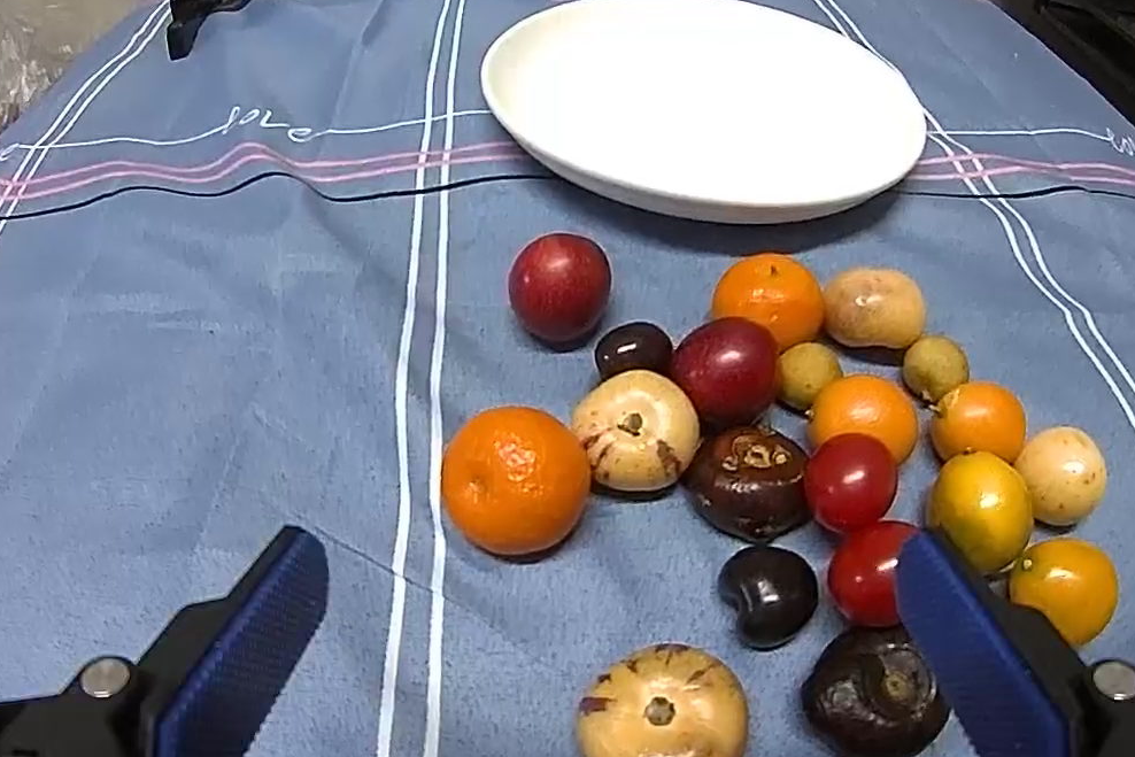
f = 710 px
Is the large orange @ (516, 469) under 6 cm wide? Answer: Yes.
The large orange @ (516, 469) is fixed in place. Closer to the camera or farther from it: which way does the white plate @ (681, 106) have to go to reach it? Answer: Closer.
The white plate @ (681, 106) is fixed in place. Closer to the camera or farther from it: which way does the tan round fruit @ (663, 727) have to go to reach it? Answer: Farther.
In the displayed image, does the large orange @ (516, 469) lie down or up relative to the tan round fruit @ (663, 727)? Answer: Up.
